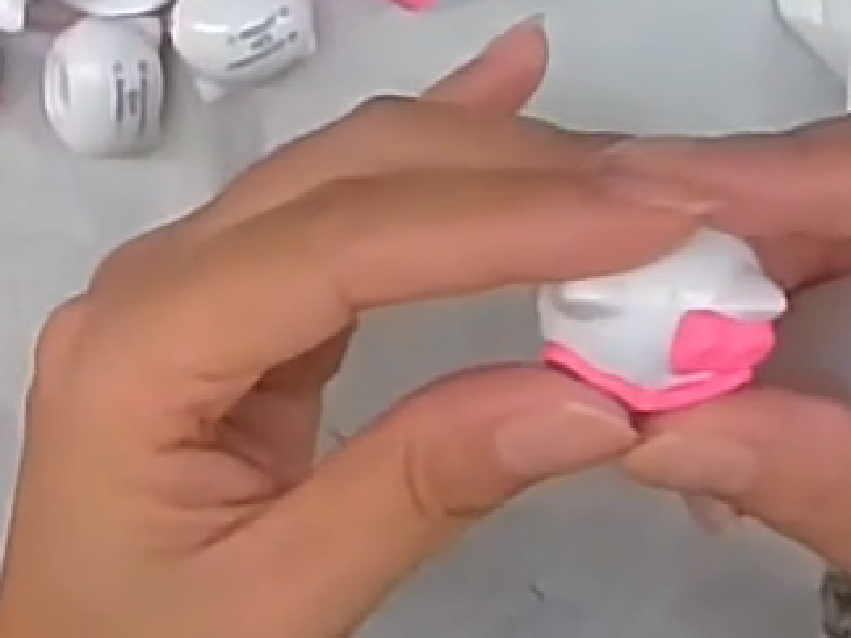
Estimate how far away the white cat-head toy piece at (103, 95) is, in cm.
29.9
